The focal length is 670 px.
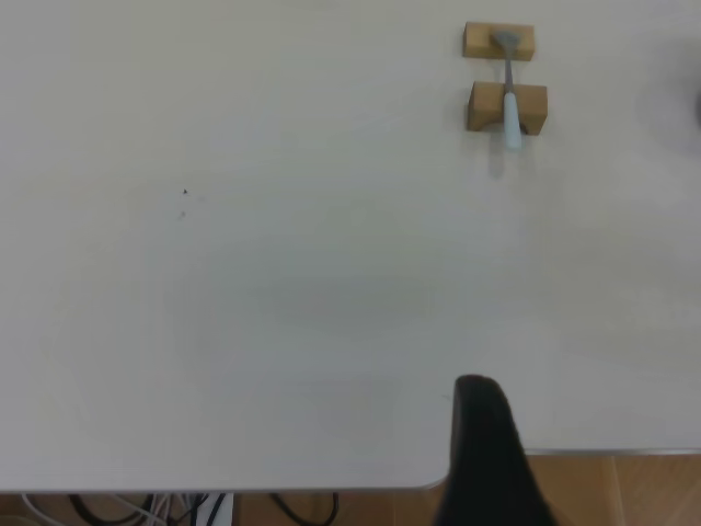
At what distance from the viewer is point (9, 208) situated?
53.3 centimetres

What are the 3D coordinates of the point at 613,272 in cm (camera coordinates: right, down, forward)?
(19.6, 0.1, 51.8)

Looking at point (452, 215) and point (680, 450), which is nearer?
point (680, 450)

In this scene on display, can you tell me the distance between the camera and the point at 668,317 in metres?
0.502

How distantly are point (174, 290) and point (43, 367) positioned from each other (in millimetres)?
103

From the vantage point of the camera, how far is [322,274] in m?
0.512

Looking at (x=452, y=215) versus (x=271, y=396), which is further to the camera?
(x=452, y=215)

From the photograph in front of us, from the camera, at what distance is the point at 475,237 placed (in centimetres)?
52.9

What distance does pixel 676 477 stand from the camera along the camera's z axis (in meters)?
1.308

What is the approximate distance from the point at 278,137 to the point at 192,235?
11.4 centimetres

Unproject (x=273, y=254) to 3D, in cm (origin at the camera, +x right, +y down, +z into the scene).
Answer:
(-6.6, -1.3, 51.9)

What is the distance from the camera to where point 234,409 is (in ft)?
1.526

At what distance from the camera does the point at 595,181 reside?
554 mm

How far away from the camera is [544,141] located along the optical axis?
22.47 inches

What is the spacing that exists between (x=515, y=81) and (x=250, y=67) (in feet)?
0.777

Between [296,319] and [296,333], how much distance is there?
0.011m

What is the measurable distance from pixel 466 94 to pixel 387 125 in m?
0.078

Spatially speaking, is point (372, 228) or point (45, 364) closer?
point (45, 364)

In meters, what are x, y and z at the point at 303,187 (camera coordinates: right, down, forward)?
(-0.044, -0.068, 0.547)

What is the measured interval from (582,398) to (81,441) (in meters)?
0.344

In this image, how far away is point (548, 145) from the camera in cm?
57.0
